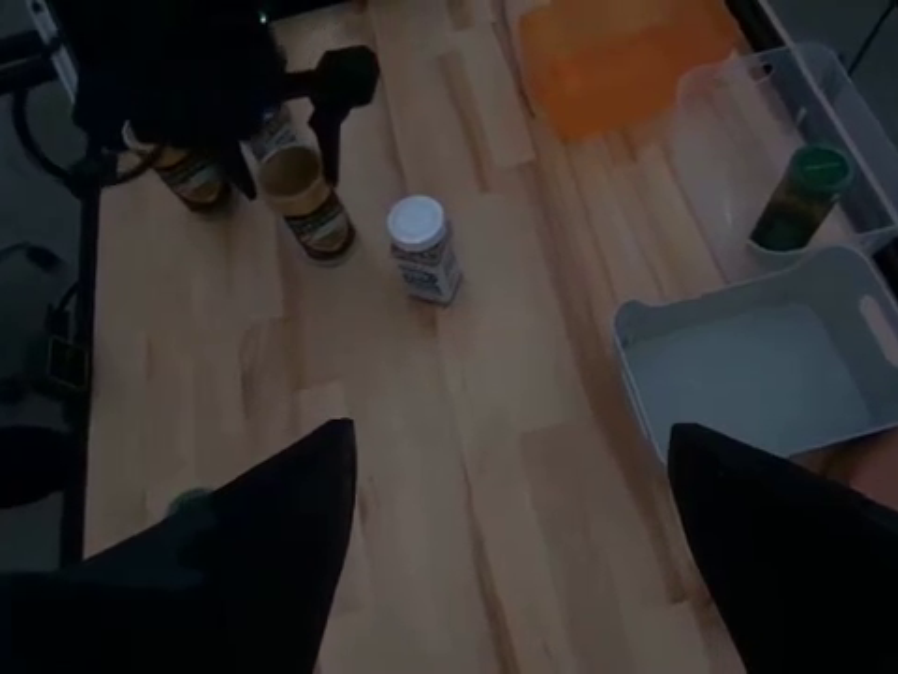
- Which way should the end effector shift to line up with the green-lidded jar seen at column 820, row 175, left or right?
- Right
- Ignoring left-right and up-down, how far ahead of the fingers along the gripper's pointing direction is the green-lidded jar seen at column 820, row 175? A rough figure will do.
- 37 cm
